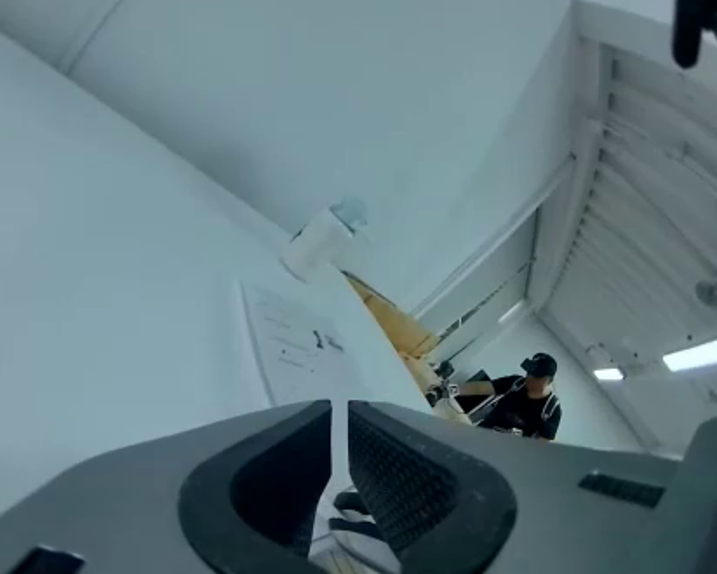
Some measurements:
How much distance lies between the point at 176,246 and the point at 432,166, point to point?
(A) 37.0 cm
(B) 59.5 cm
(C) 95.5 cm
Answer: (C)
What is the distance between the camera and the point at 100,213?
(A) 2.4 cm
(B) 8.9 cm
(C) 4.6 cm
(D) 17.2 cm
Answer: (D)
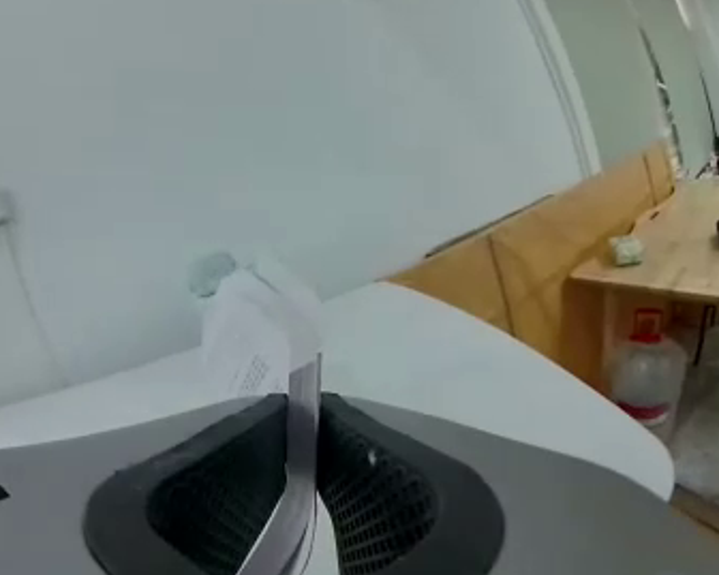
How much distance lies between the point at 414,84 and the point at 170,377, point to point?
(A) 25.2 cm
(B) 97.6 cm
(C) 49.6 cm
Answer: (B)
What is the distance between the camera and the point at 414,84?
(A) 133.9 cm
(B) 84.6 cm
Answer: (B)
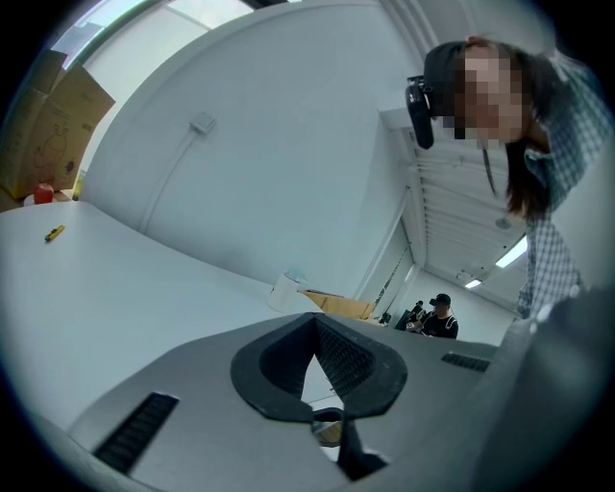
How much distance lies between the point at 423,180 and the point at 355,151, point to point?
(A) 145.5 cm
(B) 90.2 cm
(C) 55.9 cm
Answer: (A)
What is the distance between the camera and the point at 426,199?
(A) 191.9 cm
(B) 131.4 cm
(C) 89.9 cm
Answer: (A)
